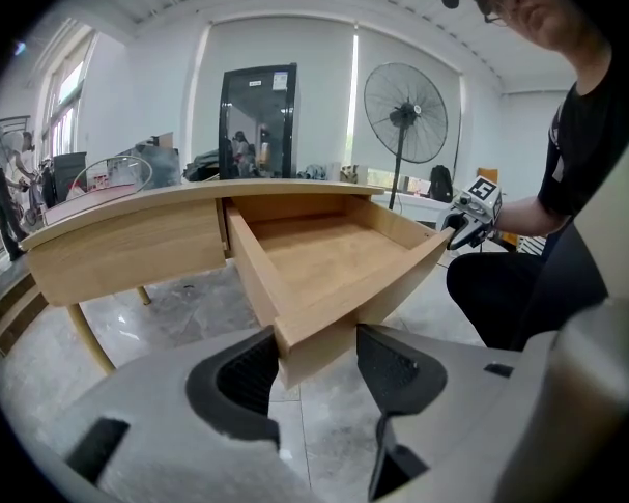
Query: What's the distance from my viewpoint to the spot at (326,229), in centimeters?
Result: 32.0 centimeters or so.
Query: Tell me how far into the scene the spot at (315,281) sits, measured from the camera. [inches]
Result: 7.4 inches from the camera.
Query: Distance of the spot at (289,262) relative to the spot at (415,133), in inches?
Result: Looks like 55.7 inches.
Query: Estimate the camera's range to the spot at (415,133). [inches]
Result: Looks like 35.5 inches.
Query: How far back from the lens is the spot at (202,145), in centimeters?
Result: It's roughly 128.3 centimeters from the lens.
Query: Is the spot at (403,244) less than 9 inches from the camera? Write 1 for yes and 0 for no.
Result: 0
